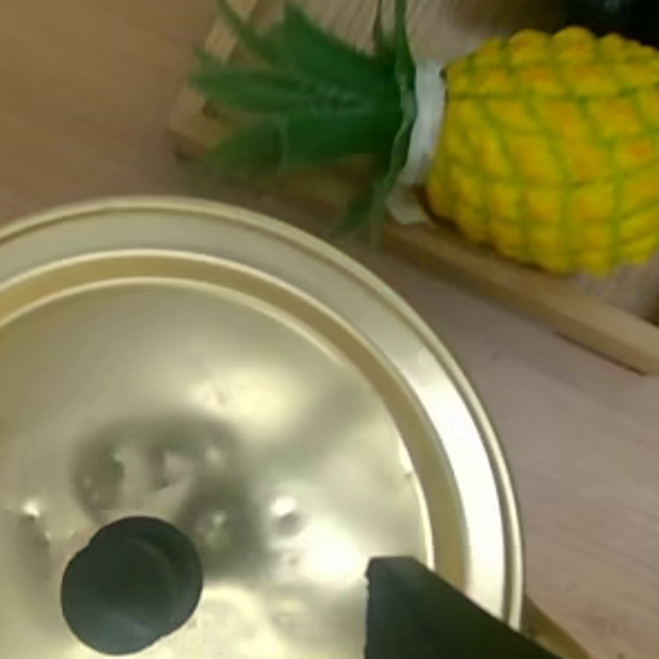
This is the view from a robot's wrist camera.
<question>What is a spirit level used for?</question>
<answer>A spirit level is used to check whether a surface is perfectly horizontal or vertical.</answer>
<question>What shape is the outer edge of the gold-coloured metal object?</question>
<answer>Its outer edge is round, like a circle.</answer>
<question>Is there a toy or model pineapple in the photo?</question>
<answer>Yes, a pineapple that looks like a toy or model is in the photo.</answer>
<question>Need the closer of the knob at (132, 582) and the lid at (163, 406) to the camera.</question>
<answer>the knob</answer>
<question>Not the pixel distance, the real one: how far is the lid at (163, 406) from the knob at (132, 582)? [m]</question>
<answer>0.044 m</answer>
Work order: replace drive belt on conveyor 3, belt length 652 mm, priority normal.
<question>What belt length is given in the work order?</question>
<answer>652 mm</answer>
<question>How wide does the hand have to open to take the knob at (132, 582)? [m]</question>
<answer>0.032 m</answer>
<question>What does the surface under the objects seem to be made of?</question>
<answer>It seems to be made of wood or a wood-look material.</answer>
